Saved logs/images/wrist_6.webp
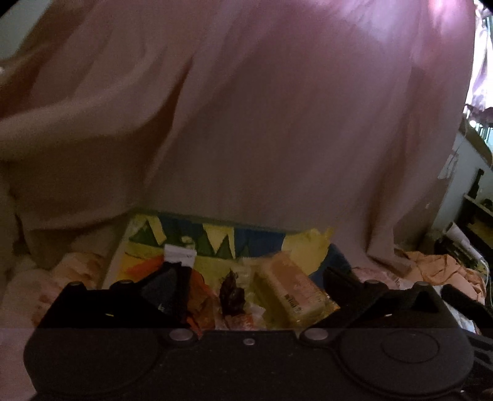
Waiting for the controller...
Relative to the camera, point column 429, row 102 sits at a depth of 43.8cm.
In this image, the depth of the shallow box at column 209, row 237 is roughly 37.5cm.
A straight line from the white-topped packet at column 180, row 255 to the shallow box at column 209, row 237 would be 8.5cm long.
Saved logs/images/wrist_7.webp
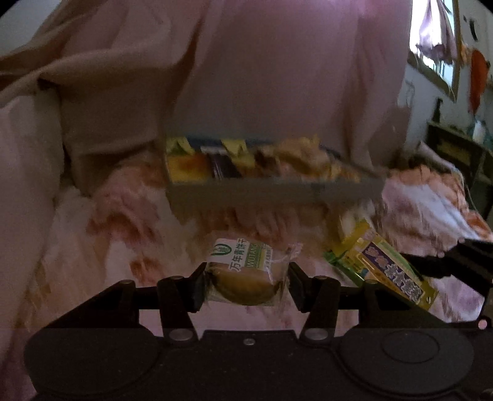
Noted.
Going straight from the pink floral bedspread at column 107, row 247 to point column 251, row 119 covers 43.8cm.
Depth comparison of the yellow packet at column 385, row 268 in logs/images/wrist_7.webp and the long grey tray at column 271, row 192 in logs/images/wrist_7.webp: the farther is the long grey tray.
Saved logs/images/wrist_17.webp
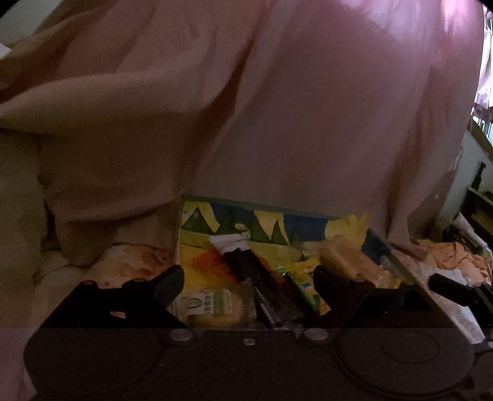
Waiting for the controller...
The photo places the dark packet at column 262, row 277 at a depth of 24.0cm.
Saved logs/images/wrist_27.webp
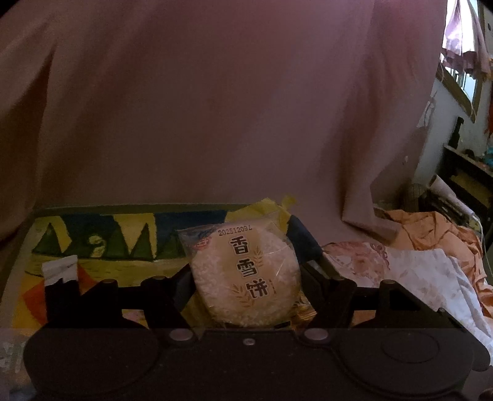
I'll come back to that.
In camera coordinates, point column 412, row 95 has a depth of 38.7cm.
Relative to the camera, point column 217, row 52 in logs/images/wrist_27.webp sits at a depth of 26.5cm.
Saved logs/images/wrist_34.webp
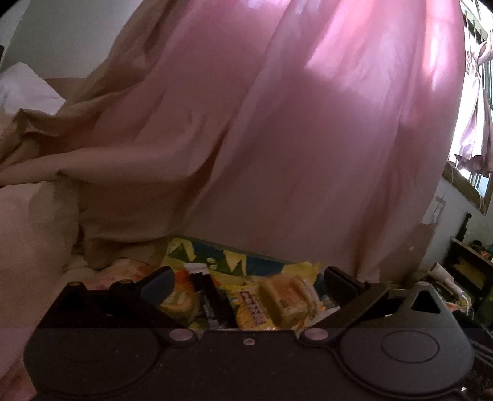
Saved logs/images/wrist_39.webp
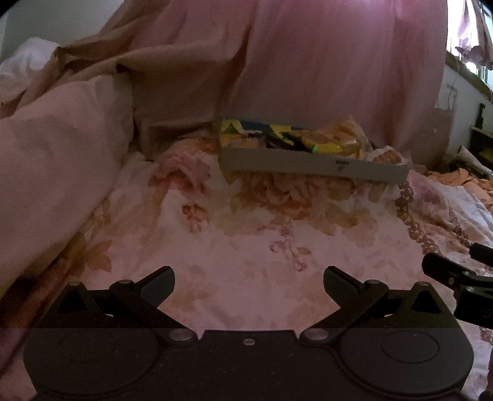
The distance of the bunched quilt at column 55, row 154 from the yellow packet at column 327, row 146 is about 34.7cm.
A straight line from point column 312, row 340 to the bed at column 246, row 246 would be 23.5cm long.
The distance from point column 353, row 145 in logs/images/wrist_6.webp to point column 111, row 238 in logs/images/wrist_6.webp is 48.3cm.
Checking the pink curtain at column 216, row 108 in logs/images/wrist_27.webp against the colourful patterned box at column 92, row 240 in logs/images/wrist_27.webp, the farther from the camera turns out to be the pink curtain.
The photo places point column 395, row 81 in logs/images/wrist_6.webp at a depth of 36.8cm.
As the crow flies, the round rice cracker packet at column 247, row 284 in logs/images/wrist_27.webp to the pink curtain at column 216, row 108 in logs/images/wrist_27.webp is 25.9cm.
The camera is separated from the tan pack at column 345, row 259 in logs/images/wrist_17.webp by 27.1cm.
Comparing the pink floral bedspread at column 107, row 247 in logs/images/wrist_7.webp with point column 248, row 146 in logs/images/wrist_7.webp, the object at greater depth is point column 248, row 146 in logs/images/wrist_7.webp.
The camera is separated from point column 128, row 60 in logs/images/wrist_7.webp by 24.6cm.
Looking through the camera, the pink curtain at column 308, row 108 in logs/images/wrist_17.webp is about 40.3cm away.
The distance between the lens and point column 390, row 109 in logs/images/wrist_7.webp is 65.8cm.
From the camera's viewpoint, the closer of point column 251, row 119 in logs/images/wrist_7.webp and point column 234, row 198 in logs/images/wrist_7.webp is point column 234, row 198 in logs/images/wrist_7.webp.
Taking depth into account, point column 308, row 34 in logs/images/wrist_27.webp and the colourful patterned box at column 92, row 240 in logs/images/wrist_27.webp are 41.5cm apart.
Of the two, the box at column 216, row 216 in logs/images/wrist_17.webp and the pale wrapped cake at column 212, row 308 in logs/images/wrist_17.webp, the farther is the box.
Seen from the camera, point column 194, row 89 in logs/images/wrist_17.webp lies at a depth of 23.1cm.
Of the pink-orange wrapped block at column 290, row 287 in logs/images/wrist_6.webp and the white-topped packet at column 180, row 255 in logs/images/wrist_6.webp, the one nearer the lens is the pink-orange wrapped block.
